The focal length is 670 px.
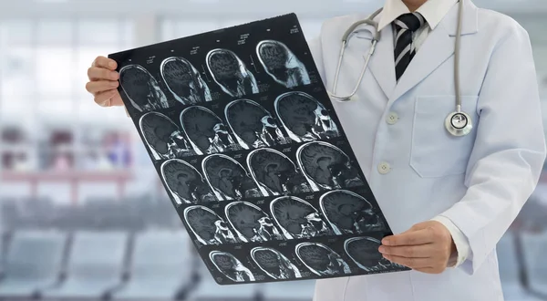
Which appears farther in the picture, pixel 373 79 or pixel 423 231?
pixel 373 79

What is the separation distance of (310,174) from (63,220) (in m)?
7.03

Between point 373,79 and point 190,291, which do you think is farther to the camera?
point 190,291

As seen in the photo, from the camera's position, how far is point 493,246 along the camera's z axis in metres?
0.98

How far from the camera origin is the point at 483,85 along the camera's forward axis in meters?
1.04

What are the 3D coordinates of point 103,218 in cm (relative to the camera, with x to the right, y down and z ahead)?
(-193, 77, 756)

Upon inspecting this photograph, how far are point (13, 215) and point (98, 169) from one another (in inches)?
53.1

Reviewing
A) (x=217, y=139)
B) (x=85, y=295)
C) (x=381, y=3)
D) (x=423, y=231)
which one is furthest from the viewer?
(x=381, y=3)

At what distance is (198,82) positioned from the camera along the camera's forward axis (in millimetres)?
982

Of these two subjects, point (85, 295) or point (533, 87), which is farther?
point (85, 295)

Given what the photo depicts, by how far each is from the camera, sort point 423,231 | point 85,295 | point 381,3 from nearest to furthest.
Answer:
point 423,231
point 85,295
point 381,3

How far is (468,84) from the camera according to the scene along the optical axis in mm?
1051

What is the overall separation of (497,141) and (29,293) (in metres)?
6.00

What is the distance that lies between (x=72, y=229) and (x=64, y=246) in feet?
0.93

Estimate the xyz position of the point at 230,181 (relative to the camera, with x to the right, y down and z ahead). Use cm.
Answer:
(-7, 5, 103)

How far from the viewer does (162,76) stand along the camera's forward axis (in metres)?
1.01

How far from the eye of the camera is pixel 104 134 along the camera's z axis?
9180 mm

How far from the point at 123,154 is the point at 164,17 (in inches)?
74.6

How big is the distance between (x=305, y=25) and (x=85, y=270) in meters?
3.97

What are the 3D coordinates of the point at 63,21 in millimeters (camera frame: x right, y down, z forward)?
(-2837, -1742, 8992)

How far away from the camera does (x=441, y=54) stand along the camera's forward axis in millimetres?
1086

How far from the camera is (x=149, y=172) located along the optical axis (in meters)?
8.64

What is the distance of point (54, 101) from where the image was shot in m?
9.35
